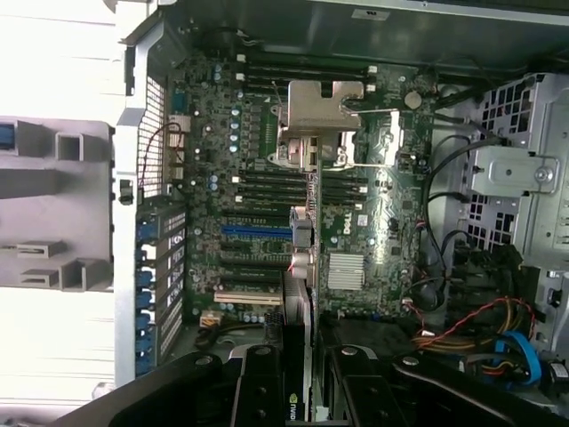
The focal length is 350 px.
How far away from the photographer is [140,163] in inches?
10.71

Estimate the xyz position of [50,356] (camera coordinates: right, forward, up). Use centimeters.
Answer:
(-30.8, 45.6, -18.3)

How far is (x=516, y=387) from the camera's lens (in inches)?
13.06

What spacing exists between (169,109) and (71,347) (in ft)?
1.101

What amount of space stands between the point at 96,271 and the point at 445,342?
0.404 metres

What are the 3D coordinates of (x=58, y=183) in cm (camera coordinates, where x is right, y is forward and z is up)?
(-27.4, 42.2, 4.1)

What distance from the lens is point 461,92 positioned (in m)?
0.422

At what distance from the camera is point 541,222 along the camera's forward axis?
0.351 meters

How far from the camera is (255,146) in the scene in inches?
16.08

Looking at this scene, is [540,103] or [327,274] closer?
[540,103]

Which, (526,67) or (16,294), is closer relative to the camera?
(526,67)

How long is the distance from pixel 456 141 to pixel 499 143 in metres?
0.073

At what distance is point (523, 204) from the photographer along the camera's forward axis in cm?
35.0

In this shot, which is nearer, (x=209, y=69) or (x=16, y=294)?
(x=209, y=69)

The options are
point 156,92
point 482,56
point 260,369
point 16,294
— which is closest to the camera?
point 260,369

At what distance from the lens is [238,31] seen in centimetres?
34.8

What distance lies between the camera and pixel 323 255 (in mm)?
429

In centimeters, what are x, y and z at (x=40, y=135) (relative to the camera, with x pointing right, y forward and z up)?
(-28.6, 40.7, 9.6)

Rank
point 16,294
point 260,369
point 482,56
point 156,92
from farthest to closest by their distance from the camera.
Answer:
point 16,294
point 482,56
point 156,92
point 260,369

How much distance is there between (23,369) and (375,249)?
48.4 centimetres

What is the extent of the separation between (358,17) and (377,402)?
0.309 m

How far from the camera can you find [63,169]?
0.420 meters
